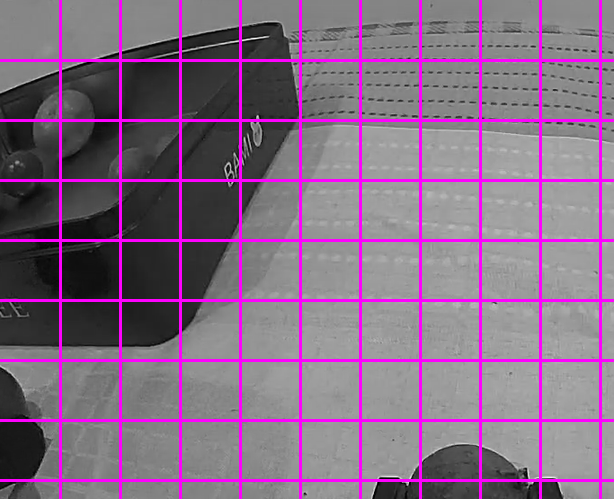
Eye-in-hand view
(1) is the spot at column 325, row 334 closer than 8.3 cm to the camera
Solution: No
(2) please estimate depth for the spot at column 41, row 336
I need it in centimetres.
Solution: 19.4 cm
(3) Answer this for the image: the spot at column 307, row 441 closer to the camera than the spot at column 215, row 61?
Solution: Yes
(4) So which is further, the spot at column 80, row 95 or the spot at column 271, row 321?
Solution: The spot at column 80, row 95
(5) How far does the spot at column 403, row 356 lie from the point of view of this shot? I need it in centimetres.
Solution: 15.5 cm
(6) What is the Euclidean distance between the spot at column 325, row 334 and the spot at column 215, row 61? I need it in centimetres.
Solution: 19.8 cm
